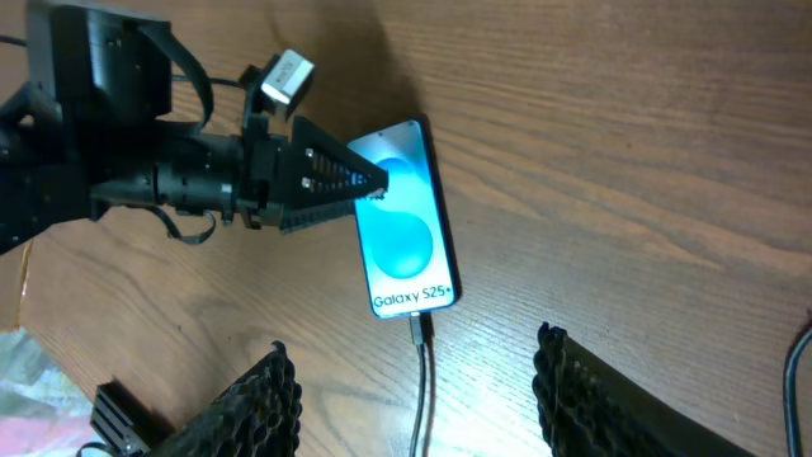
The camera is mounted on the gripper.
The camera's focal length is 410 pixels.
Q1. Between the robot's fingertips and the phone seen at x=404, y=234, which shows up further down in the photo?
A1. The robot's fingertips.

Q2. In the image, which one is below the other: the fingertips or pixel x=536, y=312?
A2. The fingertips.

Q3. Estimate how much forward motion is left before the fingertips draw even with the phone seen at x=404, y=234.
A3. 23.3 centimeters.

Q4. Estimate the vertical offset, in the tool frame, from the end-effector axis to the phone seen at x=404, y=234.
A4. Down 7.5 centimeters.

